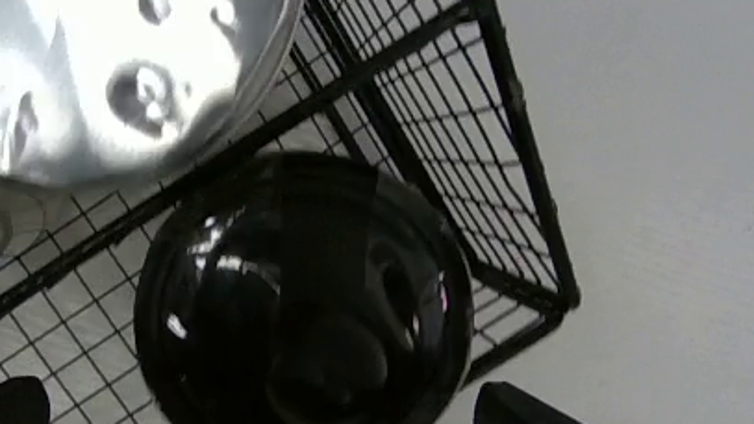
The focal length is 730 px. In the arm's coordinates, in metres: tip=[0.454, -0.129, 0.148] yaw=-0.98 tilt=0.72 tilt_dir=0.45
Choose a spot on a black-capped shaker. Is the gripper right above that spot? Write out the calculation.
Black-capped shaker: pixel (306, 313)
Going straight down, the gripper lands at: (260, 394)
Gap right in the image ≈ 0.006 m
Gap up in the image ≈ 0.021 m
Image right, in the arm's axes = (cos(yaw), sin(yaw)) = (cos(-0.98), sin(-0.98)) = (0.557, -0.830)
Image up, in the arm's axes = (-sin(yaw), cos(yaw)) = (0.830, 0.557)
Move = gap right × image right + gap up × image up = 0.006 × (0.557, -0.830) + 0.021 × (0.830, 0.557) = (0.021, 0.007) m
New position = tip + move = (0.454, -0.129) + (0.021, 0.007) = (0.475, -0.122) m
Distance to move = √(0.021² + 0.007²) = 0.022 m
Lined up (within 0.02 m)? 0.022 ≥ 0.02, so no
